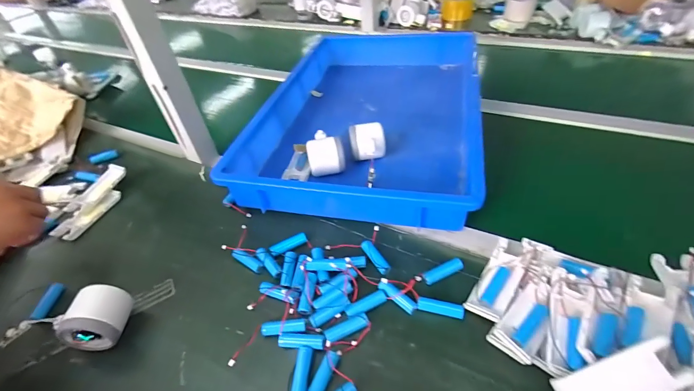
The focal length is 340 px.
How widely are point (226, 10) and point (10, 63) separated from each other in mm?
752

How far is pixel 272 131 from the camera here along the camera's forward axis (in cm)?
61.2

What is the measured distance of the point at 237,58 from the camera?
158.5 cm

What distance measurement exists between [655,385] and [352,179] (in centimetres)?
40.2

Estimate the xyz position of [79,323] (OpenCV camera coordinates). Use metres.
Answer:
(-0.291, 0.139, 0.370)

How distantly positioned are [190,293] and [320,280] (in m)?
0.17

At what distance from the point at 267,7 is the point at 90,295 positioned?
123.3cm

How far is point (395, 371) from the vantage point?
0.35 meters

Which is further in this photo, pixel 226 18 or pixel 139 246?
pixel 226 18

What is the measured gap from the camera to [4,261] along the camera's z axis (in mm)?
501

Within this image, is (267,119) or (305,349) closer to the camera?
(305,349)

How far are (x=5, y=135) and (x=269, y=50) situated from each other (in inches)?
45.75

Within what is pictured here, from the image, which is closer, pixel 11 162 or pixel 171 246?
pixel 171 246

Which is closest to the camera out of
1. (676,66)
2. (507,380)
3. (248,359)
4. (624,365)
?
(624,365)

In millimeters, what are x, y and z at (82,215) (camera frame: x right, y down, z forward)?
(-423, 32, 546)

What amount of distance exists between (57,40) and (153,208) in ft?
6.08

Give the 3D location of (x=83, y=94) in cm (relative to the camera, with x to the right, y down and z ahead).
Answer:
(-67.3, -25.9, 87.1)

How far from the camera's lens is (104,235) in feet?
1.75

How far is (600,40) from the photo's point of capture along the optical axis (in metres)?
0.79

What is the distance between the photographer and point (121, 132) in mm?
708

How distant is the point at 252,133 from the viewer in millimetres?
547

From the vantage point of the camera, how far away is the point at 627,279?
369mm

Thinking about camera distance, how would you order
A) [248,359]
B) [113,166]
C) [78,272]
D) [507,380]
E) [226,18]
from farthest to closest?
1. [226,18]
2. [113,166]
3. [78,272]
4. [248,359]
5. [507,380]
